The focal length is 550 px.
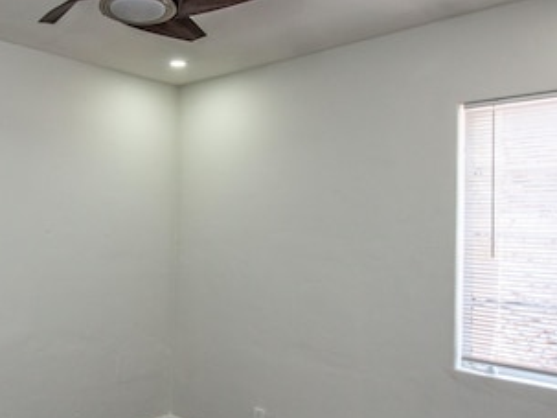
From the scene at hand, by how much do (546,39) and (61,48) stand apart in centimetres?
254

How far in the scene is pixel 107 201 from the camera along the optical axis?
145 inches

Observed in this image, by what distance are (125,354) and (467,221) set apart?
7.66 feet

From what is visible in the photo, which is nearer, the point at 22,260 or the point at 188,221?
the point at 22,260

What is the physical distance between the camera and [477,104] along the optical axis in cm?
301

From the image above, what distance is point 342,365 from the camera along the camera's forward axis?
3.29 meters

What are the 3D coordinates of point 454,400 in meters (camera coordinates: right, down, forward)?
(0.85, 0.96, 2.94)

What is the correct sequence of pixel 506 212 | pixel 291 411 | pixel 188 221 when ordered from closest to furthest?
pixel 506 212
pixel 291 411
pixel 188 221

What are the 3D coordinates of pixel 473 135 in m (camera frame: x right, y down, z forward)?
(0.93, -0.36, 3.06)

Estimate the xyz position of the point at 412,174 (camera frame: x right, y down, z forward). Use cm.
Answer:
(67, -17, 315)

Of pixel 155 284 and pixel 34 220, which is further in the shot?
pixel 155 284

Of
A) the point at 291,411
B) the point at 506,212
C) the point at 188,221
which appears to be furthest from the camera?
the point at 188,221

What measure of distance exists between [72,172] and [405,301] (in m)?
2.16

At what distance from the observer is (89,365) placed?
11.5 feet

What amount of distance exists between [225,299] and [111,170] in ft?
3.96

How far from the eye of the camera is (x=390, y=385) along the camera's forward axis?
3.13 meters

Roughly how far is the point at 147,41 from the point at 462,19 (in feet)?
5.37

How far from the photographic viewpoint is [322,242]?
3.43 meters

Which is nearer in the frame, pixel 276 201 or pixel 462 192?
pixel 462 192

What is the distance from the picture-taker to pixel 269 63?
3729 millimetres

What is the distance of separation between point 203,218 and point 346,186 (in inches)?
45.4

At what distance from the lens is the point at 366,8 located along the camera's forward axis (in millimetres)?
2916

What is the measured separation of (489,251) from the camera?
9.76 ft
